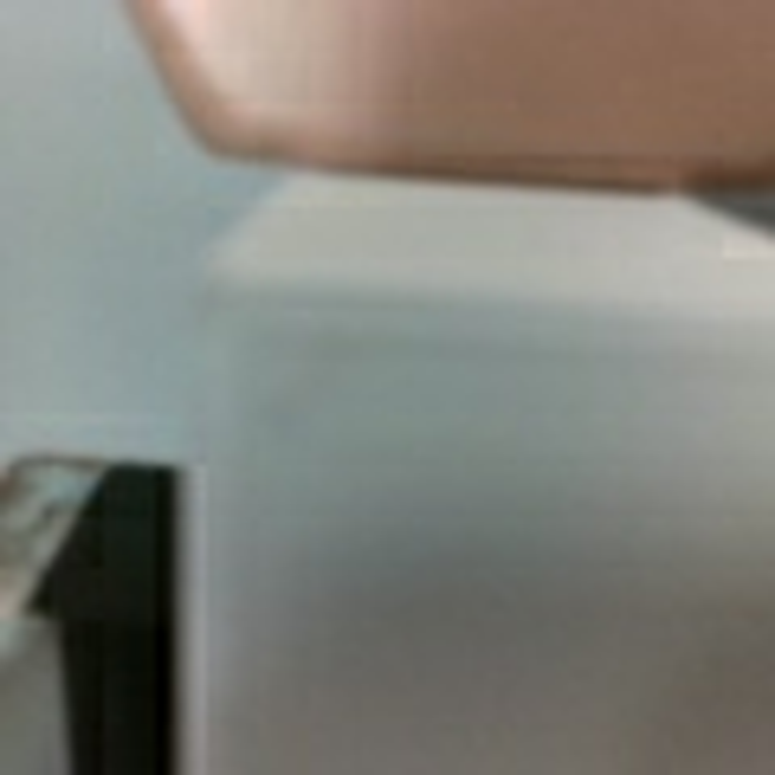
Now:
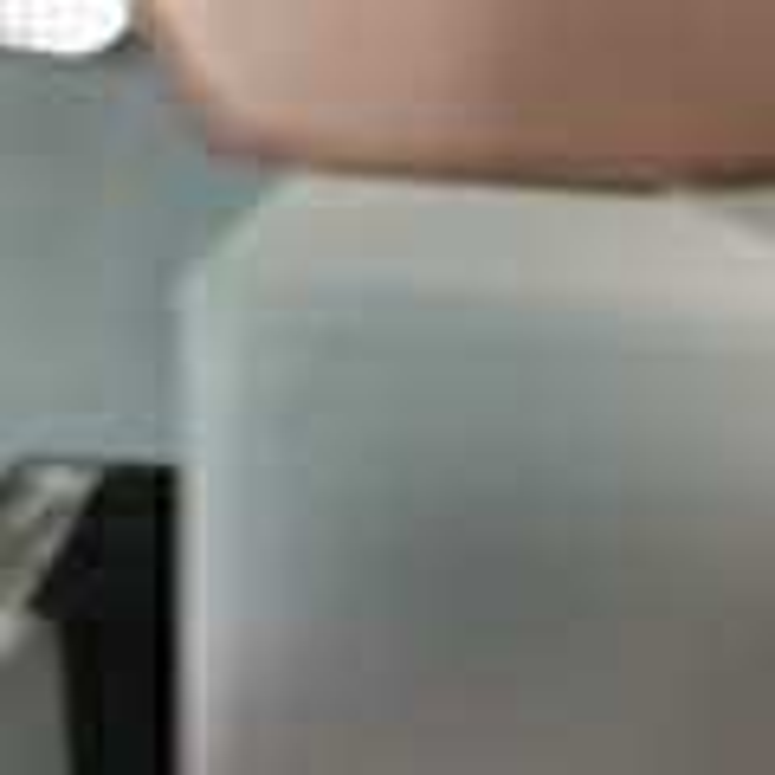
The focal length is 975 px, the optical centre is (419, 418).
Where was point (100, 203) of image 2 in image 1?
out of view
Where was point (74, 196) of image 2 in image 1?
out of view
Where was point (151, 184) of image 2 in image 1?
out of view
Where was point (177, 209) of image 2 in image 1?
out of view
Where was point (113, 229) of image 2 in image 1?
out of view
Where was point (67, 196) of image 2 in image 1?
out of view
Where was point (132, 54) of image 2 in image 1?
out of view
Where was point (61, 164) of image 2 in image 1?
out of view
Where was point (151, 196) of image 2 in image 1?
out of view
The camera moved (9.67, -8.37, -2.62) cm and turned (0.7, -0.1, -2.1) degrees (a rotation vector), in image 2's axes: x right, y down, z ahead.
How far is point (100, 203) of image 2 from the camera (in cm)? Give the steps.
Same point in image 1: out of view, so can't triangulate
Depth ~ 29.2 cm
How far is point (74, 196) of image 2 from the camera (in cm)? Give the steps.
Same point in image 1: out of view, so can't triangulate
Depth ~ 29.1 cm
